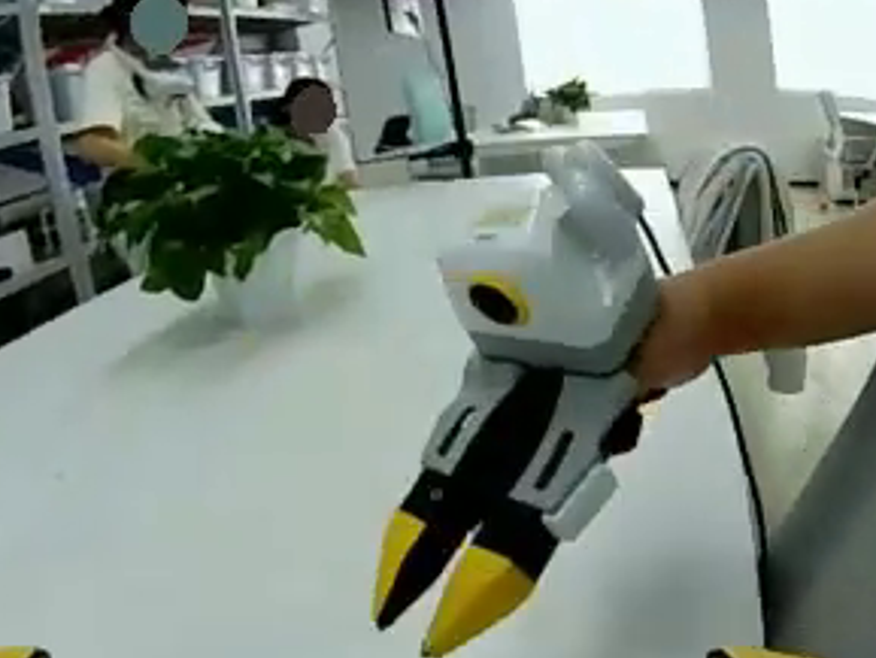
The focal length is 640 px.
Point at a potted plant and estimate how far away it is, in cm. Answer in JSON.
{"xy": [219, 210], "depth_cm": 81.8}
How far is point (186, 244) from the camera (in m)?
0.836
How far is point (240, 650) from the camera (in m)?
0.348
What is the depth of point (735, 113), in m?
4.826
